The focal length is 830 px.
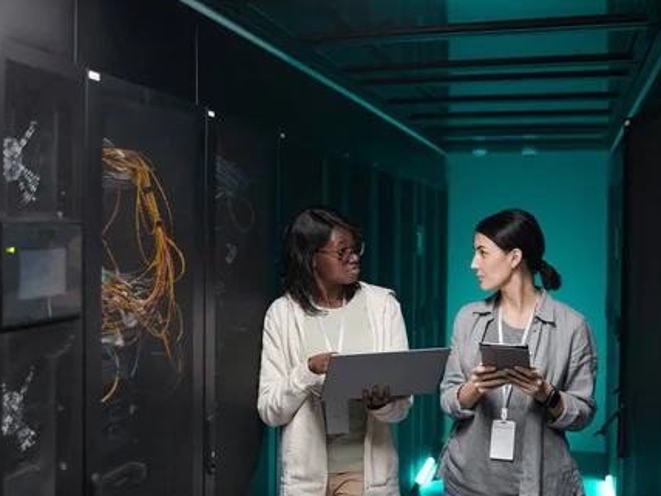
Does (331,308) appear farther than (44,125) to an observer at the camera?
Yes

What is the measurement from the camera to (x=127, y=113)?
2258 mm

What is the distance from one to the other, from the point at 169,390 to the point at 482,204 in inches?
264

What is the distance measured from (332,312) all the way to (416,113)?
11.1 feet

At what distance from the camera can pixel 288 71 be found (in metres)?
3.82

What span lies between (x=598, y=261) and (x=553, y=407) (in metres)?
6.38

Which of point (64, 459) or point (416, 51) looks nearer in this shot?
point (64, 459)

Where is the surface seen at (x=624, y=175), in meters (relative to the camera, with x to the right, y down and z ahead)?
(1.29, -0.32, 3.70)

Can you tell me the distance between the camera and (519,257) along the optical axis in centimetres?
273

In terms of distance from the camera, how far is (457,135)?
755cm

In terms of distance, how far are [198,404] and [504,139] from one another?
581cm

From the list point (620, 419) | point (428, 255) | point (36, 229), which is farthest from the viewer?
point (428, 255)

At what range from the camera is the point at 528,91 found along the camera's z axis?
5.36 metres

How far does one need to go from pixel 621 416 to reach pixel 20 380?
2910 millimetres

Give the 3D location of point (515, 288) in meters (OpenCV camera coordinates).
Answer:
(0.61, 0.13, 2.76)

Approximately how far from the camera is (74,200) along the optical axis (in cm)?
202

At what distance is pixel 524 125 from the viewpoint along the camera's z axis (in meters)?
6.92

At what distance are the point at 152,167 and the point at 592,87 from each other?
3.62 m

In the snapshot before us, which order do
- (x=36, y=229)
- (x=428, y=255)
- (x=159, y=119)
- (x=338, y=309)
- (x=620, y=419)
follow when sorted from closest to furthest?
1. (x=36, y=229)
2. (x=159, y=119)
3. (x=338, y=309)
4. (x=620, y=419)
5. (x=428, y=255)

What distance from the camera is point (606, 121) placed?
6.72m

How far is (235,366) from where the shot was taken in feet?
10.0

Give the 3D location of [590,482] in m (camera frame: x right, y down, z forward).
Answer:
(2.27, 2.05, 7.34)
